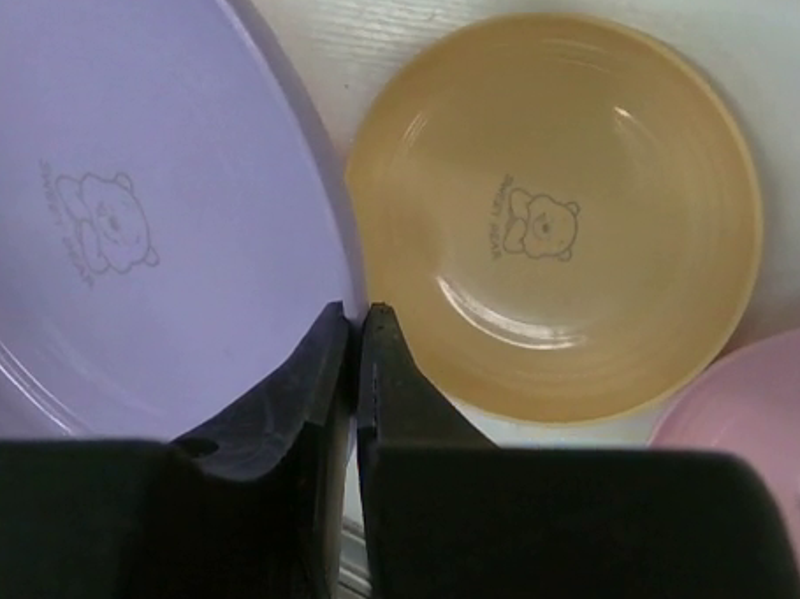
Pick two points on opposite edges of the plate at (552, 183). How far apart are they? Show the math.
Real span: about 19.5 cm
Edges: (520, 16), (599, 419)
Span in the image = sqrt((599 - 520)^2 + (419 - 16)^2) = 411 px
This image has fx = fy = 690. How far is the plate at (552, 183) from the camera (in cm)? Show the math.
Depth = focal length * real span / span in the image = 690 * 19.5 / 411 = 32.7 cm
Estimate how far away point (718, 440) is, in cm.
32.9
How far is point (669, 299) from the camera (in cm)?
32.6
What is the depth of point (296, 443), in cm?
7.5
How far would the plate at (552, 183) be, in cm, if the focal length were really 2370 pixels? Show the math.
Depth = focal length * real span / span in the image = 2370 * 19.5 / 411 = 112.4 cm
